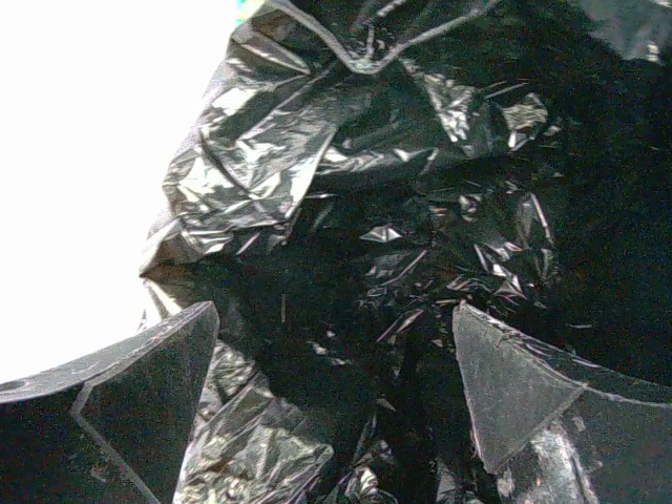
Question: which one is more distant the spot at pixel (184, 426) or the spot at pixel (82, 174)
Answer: That's the spot at pixel (82, 174).

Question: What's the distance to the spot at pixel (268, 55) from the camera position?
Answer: Depth: 0.182 m.

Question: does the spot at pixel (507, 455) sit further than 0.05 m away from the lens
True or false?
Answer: true

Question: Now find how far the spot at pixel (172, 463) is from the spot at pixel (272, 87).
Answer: The distance is about 0.155 m.

